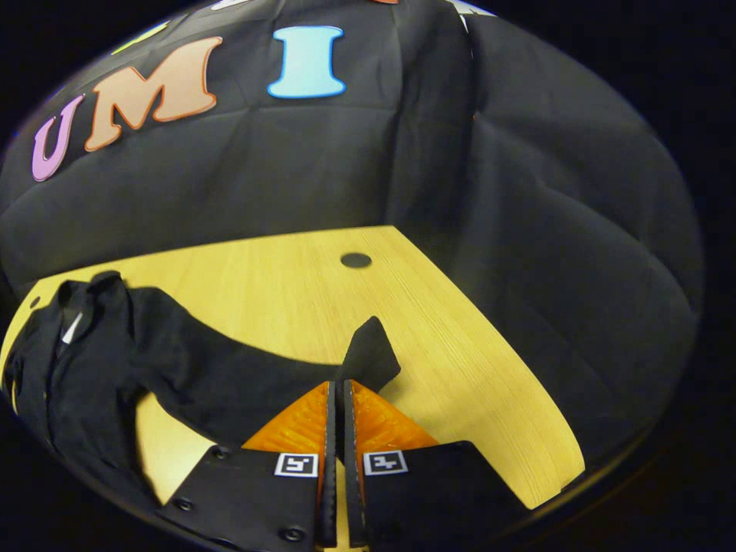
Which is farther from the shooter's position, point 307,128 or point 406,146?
point 406,146

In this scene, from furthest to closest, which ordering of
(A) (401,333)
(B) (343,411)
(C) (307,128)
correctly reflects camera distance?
(C) (307,128), (A) (401,333), (B) (343,411)

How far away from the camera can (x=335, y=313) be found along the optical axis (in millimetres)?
307

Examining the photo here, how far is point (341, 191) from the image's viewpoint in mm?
555

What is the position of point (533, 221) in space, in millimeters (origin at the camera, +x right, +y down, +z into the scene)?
(469, -182, 585)

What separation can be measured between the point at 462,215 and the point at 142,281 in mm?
891

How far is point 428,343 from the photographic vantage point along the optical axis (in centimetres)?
27.5

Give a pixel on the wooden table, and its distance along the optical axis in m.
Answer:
(461, 368), 0.244 m

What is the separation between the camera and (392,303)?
33.3cm

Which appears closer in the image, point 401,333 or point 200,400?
point 200,400

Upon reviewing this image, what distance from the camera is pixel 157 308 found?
24.5cm

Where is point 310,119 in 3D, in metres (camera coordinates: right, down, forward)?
(-0.105, -0.389, 0.442)

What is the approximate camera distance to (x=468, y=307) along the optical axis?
339 millimetres

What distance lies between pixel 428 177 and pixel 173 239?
67.4 cm

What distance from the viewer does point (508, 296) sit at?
72.9cm

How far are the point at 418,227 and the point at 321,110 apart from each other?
444 millimetres

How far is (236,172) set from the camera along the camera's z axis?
44.5cm

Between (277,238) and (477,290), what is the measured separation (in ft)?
2.267
